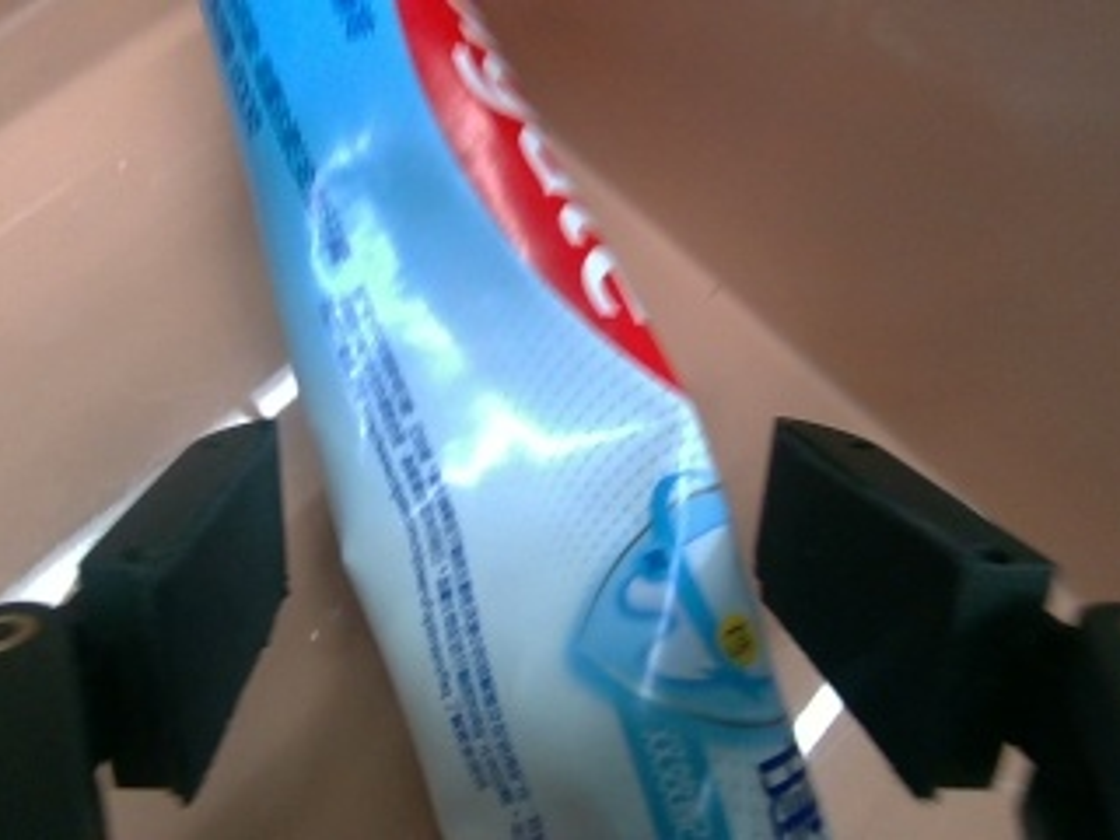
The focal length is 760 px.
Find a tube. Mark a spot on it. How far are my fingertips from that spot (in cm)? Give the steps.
Where the fingertips would meet: pixel (524, 463), depth ≈ 11.2 cm
Tube: pixel (502, 435), depth ≈ 9.5 cm
Forward = object depth - fingertip depth = 9.5 - 11.2 = -1.7 cm
Right of the fingertips ≈ -0.4 cm
Down from the fingertips ≈ -0.5 cm
Straight-line distance = √(forward² + right² + down²) = √((-1.7)² + (-0.4)² + (-0.5)²) = 1.8 cm
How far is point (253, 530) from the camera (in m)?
0.084
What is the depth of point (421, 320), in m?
0.099
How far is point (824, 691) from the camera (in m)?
0.113
